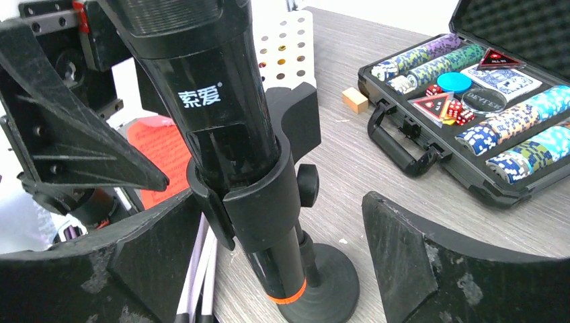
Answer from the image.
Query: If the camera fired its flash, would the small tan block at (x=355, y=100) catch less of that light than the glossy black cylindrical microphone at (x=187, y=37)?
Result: yes
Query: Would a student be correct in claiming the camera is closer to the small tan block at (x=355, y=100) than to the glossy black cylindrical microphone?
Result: no
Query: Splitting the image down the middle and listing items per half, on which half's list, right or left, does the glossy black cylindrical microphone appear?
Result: left
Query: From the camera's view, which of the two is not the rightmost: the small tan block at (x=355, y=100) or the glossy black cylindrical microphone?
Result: the glossy black cylindrical microphone
